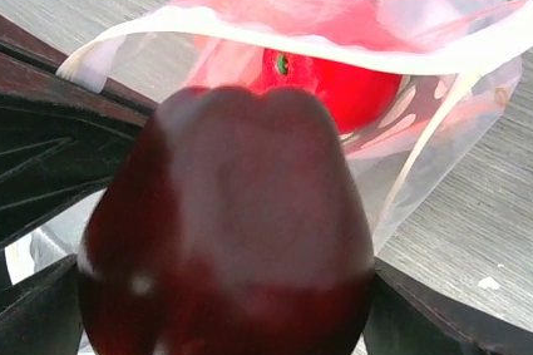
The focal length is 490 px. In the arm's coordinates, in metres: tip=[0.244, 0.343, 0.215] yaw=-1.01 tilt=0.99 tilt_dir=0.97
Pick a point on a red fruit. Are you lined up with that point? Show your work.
Red fruit: at (227, 257)
Where the gripper would land, going straight down: (220, 266)
Error right in the picture ≈ 0.026 m
Error up in the picture ≈ 0.007 m
Picture right, in the arm's axes = (cos(yaw), sin(yaw)) = (cos(-1.01), sin(-1.01)) = (0.532, -0.847)
Picture up, in the arm's axes = (-sin(yaw), cos(yaw)) = (0.847, 0.532)
Move = error right × picture right + error up × picture up = 0.026 × (0.532, -0.847) + 0.007 × (0.847, 0.532) = (0.020, -0.018) m
Target = tip + move = (0.244, 0.343) + (0.020, -0.018) = (0.264, 0.325) m
Length of the move = √(0.020² + (-0.018)²) = 0.027 m
Lined up (within 0.02 m)? 0.027 ≥ 0.02, so no
